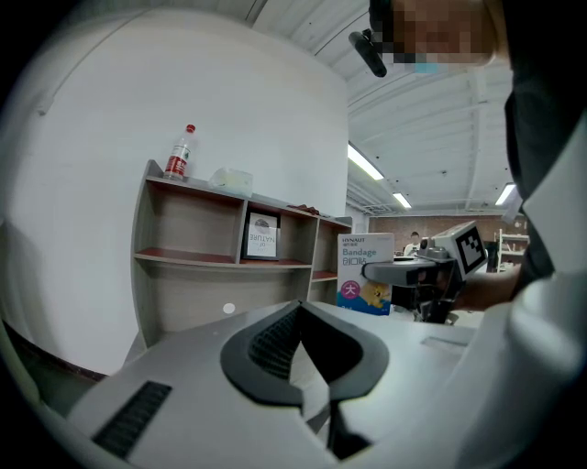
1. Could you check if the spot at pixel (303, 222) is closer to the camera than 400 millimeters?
no
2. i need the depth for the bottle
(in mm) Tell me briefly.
The bottle sits about 332 millimeters away.
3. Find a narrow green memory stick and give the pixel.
This image doesn't seem to have a narrow green memory stick in it.
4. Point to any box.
(354, 248)
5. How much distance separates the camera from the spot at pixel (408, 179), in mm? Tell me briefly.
Somewhere near 2717 millimeters.
